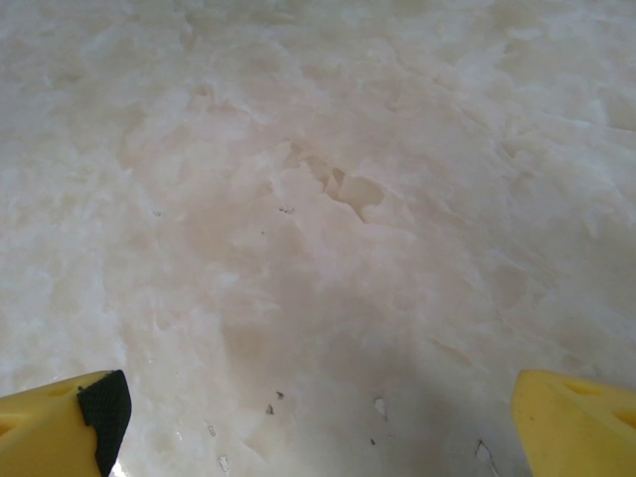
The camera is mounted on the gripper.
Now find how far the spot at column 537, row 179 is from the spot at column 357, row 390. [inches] 6.9 in
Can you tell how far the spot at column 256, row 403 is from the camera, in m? 0.198 m
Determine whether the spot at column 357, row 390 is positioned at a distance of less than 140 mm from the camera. no
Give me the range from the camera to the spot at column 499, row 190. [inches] 9.7 in
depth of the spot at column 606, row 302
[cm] 21.1 cm
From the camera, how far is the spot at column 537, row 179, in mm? 249 mm
